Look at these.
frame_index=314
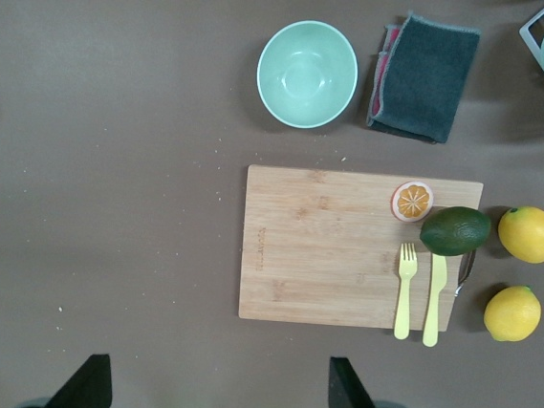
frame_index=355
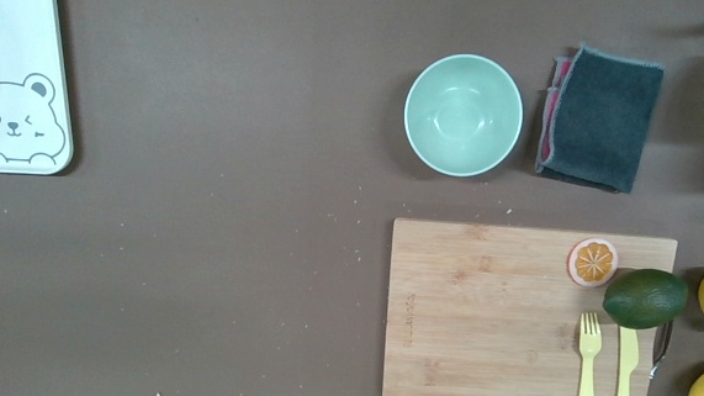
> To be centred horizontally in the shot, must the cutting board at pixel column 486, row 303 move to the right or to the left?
left
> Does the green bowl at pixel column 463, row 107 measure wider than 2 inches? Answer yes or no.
yes
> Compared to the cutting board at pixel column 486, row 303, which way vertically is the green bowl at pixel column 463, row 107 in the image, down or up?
up
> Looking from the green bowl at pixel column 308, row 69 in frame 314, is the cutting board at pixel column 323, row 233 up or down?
down
